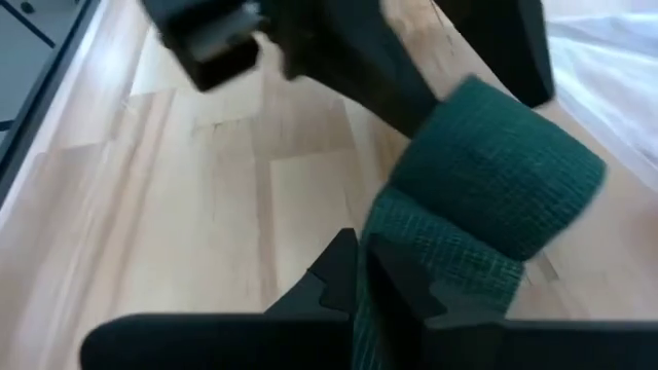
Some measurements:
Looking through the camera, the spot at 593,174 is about 3.4in away.
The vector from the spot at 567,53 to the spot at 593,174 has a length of 5.5in.
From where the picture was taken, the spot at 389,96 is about 4.3in away.
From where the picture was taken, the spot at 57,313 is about 5.2in away.
